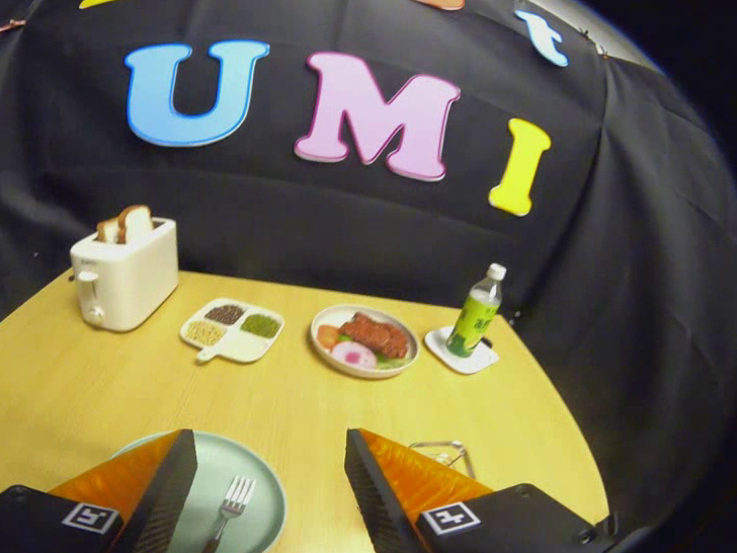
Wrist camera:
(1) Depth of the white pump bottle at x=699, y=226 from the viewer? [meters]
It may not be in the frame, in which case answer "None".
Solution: None
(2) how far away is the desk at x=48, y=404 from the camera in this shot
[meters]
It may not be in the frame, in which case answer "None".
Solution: Approx. 0.251 m.
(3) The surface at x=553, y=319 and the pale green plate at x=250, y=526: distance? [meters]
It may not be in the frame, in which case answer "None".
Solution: Approx. 1.060 m.
